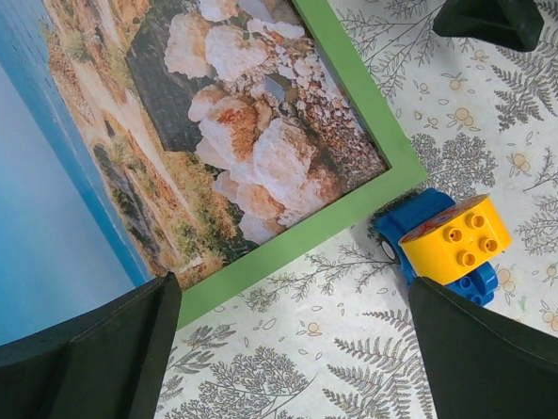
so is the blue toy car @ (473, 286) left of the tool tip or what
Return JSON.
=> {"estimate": false}
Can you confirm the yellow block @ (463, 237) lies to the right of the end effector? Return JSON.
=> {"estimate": true}
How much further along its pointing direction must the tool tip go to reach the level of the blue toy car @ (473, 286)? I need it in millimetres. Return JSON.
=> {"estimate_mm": 74}
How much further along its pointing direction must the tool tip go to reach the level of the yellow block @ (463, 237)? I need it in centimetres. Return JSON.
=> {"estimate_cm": 6.8}
